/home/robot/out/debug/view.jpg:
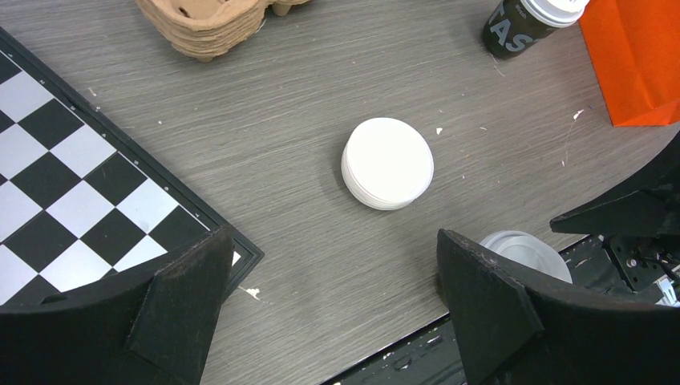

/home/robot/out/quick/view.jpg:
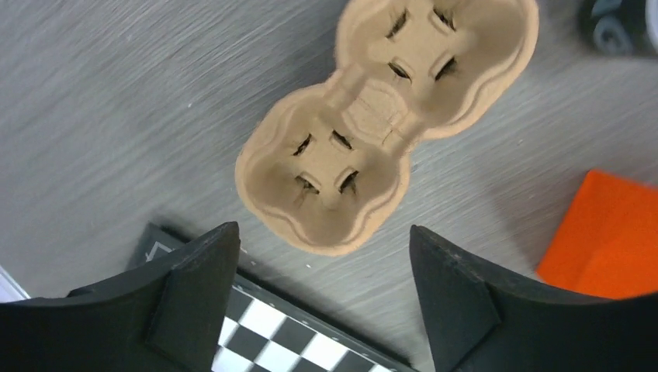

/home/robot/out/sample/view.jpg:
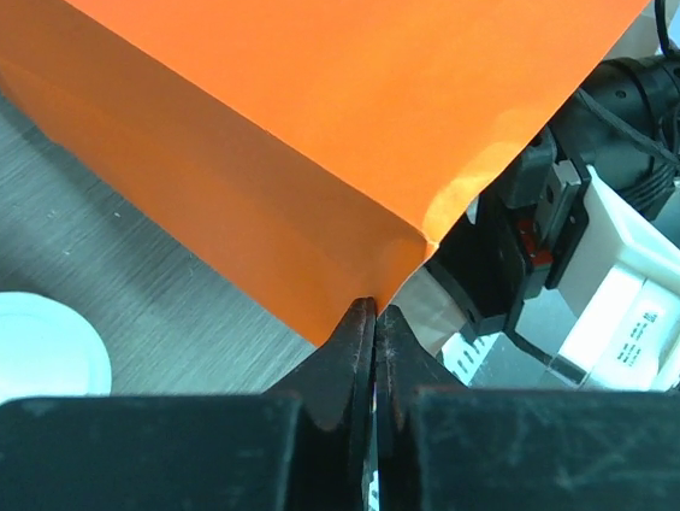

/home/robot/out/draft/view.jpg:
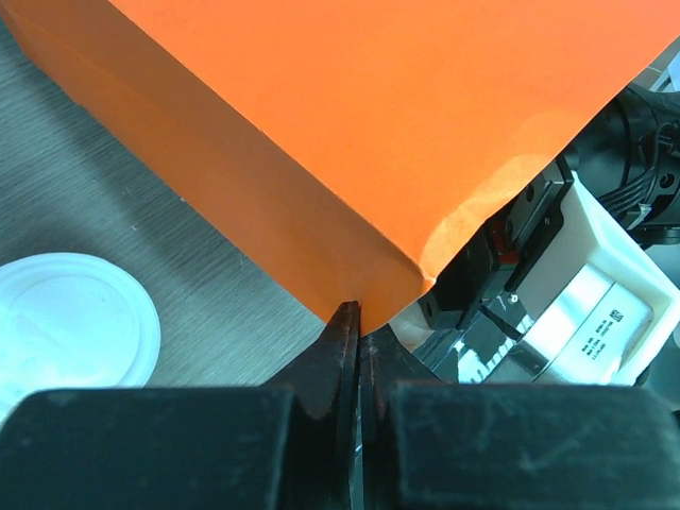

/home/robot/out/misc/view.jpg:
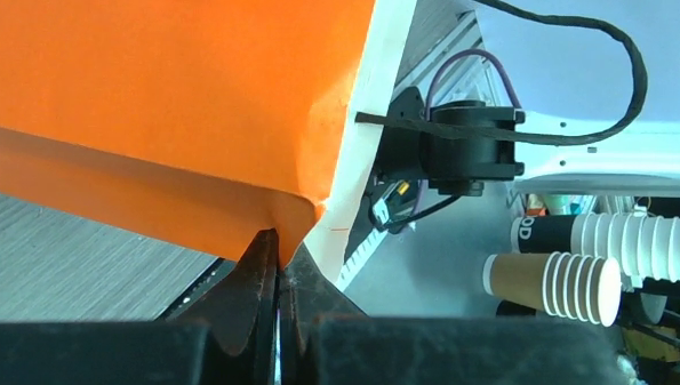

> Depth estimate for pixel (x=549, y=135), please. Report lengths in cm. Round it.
Roughly 44 cm.
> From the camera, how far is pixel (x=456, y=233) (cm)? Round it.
Roughly 71 cm.
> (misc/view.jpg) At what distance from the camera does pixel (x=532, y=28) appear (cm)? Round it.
Roughly 72 cm.
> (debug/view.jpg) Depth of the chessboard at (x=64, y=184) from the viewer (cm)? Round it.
Roughly 29 cm.
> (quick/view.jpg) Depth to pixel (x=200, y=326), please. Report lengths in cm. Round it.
Roughly 10 cm.
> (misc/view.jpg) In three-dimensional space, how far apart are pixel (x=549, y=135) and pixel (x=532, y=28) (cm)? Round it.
Roughly 34 cm.
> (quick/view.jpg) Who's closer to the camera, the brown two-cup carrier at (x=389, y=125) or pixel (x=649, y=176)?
The brown two-cup carrier at (x=389, y=125).
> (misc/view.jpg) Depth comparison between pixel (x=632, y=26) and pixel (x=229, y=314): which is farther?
Pixel (x=632, y=26).
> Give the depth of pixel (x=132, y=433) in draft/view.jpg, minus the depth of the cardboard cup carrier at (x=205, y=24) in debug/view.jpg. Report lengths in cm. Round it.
-26 cm.
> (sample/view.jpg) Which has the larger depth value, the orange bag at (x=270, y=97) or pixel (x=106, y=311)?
Pixel (x=106, y=311).
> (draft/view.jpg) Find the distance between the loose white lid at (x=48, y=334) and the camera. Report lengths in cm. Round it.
Roughly 24 cm.
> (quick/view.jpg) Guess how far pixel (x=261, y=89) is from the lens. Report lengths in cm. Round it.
Roughly 29 cm.
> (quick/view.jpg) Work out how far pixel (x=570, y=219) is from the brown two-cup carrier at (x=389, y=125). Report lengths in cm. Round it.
Roughly 21 cm.
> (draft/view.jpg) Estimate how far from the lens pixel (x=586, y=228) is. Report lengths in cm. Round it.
Roughly 13 cm.
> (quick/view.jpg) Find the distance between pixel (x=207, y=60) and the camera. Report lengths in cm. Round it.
Roughly 28 cm.
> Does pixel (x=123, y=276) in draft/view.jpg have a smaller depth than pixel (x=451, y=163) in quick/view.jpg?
Yes.
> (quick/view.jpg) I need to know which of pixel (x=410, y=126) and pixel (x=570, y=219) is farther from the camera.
Pixel (x=570, y=219).
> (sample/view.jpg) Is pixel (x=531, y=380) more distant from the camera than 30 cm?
Yes.
